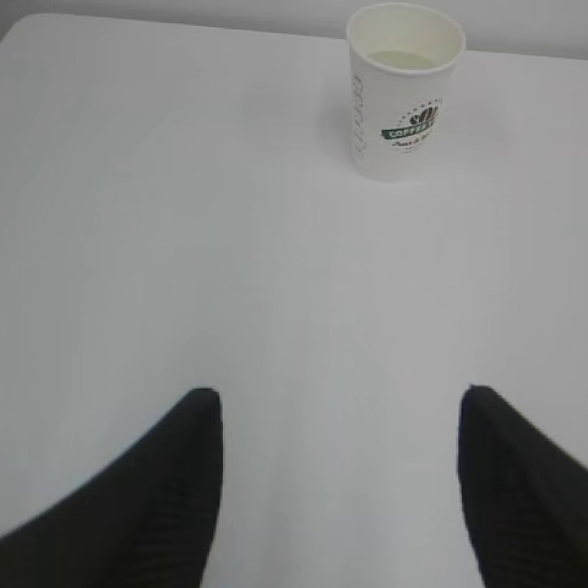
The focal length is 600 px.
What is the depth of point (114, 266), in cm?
43.4
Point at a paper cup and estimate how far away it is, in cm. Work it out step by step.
Position in the image: (403, 92)
Opposite edges: (350, 91), (448, 91)
Span in the image = 448 - 350 = 98 px
Physical span ≈ 7.2 cm
Distance from the camera = focal length · physical span / span in the image = 600 · 7.2 / 98 = 44.1 cm
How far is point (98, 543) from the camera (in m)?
0.07
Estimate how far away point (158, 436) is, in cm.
9.5
